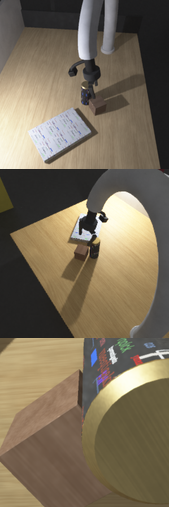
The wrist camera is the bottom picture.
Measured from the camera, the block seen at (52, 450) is 18 cm away.
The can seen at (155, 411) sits 9 cm from the camera.
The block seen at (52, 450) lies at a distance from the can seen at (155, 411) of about 10 cm.
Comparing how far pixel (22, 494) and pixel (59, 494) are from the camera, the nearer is pixel (59, 494).
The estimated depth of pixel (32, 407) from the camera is 23 cm.
